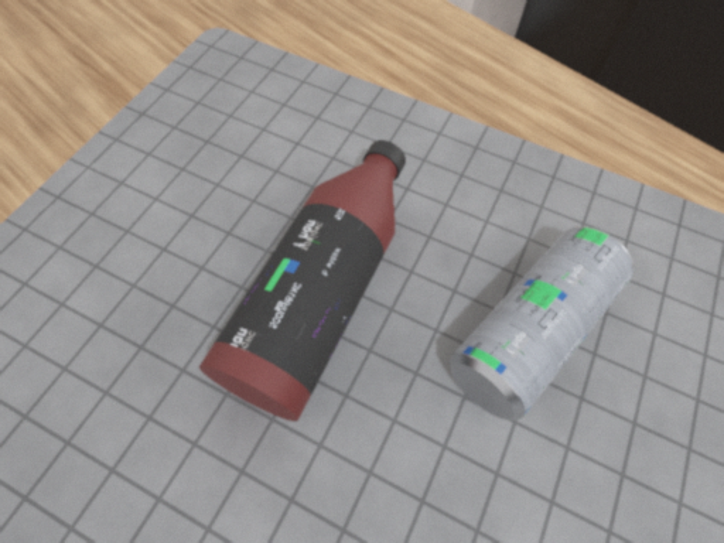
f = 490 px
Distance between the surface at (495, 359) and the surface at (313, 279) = 11 centimeters
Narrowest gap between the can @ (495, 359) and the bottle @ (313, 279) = 7 centimeters
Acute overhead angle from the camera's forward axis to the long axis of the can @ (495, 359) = 41°
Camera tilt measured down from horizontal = 61°
